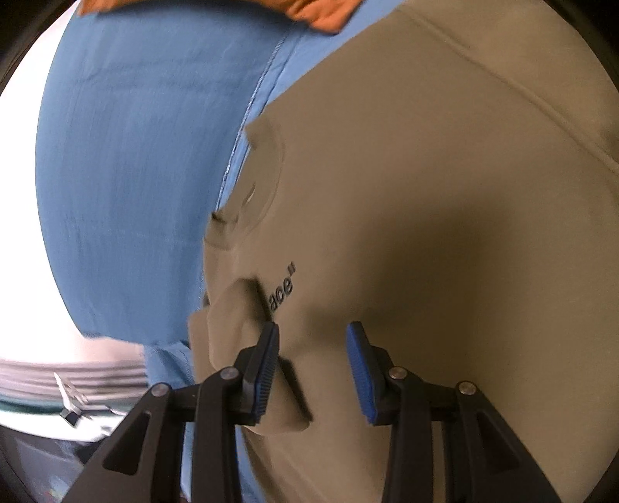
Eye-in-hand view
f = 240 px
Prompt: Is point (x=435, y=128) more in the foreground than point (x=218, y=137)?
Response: yep

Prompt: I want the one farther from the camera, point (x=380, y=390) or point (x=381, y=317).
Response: point (x=381, y=317)

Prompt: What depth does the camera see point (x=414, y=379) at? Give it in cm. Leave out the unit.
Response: 7.3

